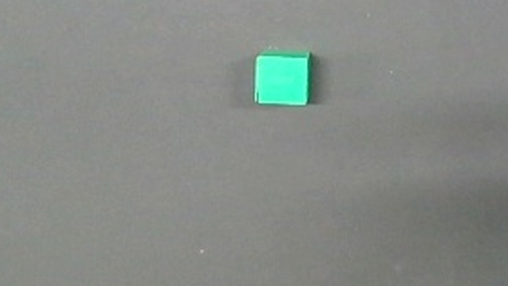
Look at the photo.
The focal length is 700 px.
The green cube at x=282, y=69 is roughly 4.0 centimeters across.
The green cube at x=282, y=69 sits 53.2 centimeters from the camera.
